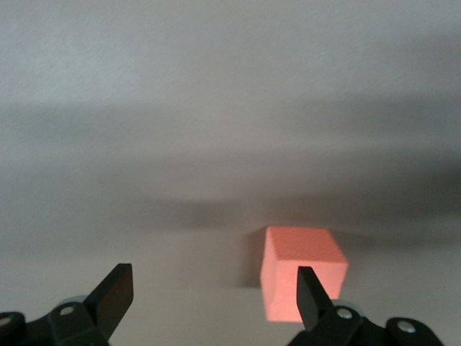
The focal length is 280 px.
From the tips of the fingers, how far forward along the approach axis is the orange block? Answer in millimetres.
76 mm.
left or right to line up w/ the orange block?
Right, as far as I can tell.
